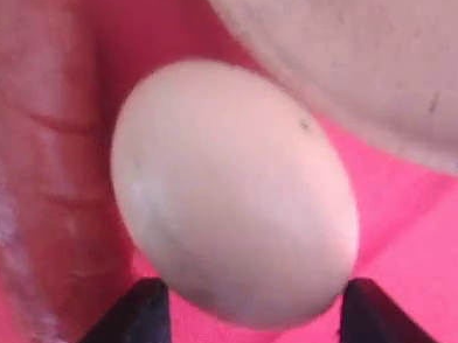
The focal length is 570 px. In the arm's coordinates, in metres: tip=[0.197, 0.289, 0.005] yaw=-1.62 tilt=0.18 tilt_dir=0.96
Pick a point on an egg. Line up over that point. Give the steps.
Egg: pixel (233, 196)
Spot straight below the gripper: (260, 321)
Error right in the picture ≈ -0.004 m
Error up in the picture ≈ 0.032 m
Picture right, in the arm's axes = (cos(yaw), sin(yaw)) = (cos(-1.62), sin(-1.62)) = (-0.049, -0.999)
Picture up, in the arm's axes = (-sin(yaw), cos(yaw)) = (0.999, -0.049)
Move = error right × picture right + error up × picture up = -0.004 × (-0.049, -0.999) + 0.032 × (0.999, -0.049) = (0.032, 0.002) m
New position = tip + move = (0.197, 0.289) + (0.032, 0.002) = (0.229, 0.291) m
Length of the move = √(0.032² + 0.002²) = 0.032 m
Lined up before the move (within 0.02 m)? 0.032 ≥ 0.02, so no
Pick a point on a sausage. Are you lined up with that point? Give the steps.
Sausage: pixel (27, 184)
Spot straight below the gripper: (260, 321)
Error right in the picture ≈ -0.048 m
Error up in the picture ≈ 0.027 m
Picture right, in the arm's axes = (cos(yaw), sin(yaw)) = (cos(-1.62), sin(-1.62)) = (-0.049, -0.999)
Picture up, in the arm's axes = (-sin(yaw), cos(yaw)) = (0.999, -0.049)
Move = error right × picture right + error up × picture up = -0.048 × (-0.049, -0.999) + 0.027 × (0.999, -0.049) = (0.029, 0.047) m
New position = tip + move = (0.197, 0.289) + (0.029, 0.047) = (0.226, 0.336) m
Length of the move = √(0.029² + 0.047²) = 0.055 m
Lined up (within 0.02 m)? 0.055 ≥ 0.02, so no
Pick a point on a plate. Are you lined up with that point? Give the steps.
Plate: pixel (430, 33)
Spot straight below the gripper: (260, 321)
Error right in the picture ≈ 0.031 m
Error up in the picture ≈ 0.059 m
Picture right, in the arm's axes = (cos(yaw), sin(yaw)) = (cos(-1.62), sin(-1.62)) = (-0.049, -0.999)
Picture up, in the arm's axes = (-sin(yaw), cos(yaw)) = (0.999, -0.049)
Move = error right × picture right + error up × picture up = 0.031 × (-0.049, -0.999) + 0.059 × (0.999, -0.049) = (0.057, -0.034) m
New position = tip + move = (0.197, 0.289) + (0.057, -0.034) = (0.254, 0.255) m
Length of the move = √(0.057² + (-0.034)²) = 0.066 m
Lined up (within 0.02 m)? 0.066 ≥ 0.02, so no
